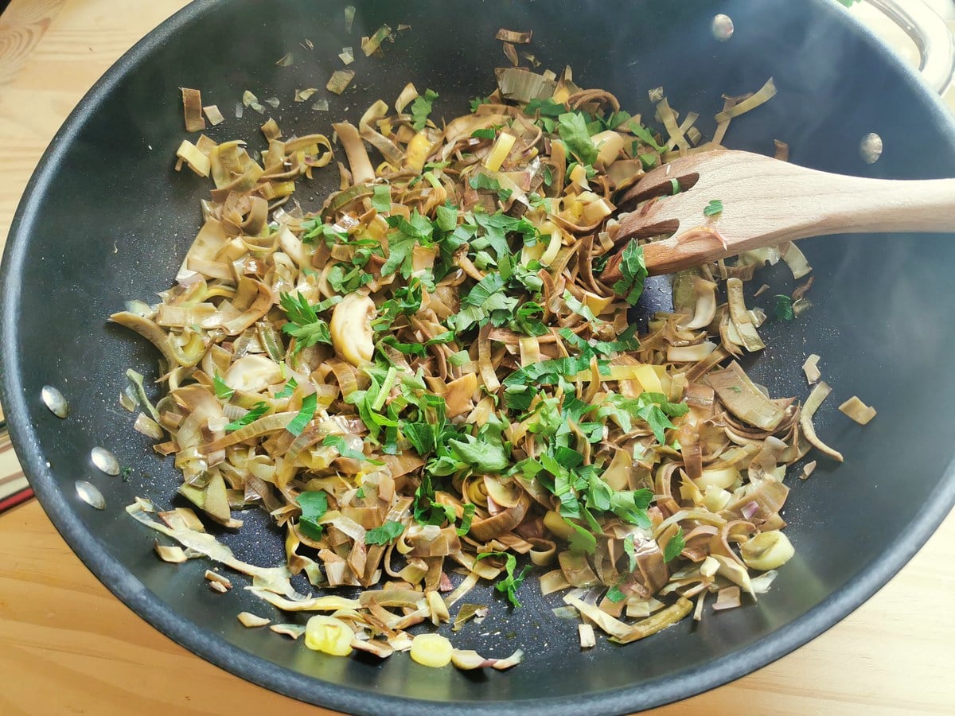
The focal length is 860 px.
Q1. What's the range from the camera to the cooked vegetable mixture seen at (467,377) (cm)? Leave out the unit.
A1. 26.7

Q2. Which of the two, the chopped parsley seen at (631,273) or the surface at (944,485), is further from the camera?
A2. chopped parsley seen at (631,273)

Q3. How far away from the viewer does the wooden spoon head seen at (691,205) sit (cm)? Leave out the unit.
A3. 27.4

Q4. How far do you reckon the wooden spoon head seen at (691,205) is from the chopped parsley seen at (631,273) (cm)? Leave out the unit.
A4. 2.8

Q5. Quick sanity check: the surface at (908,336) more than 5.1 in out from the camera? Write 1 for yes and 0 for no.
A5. 1

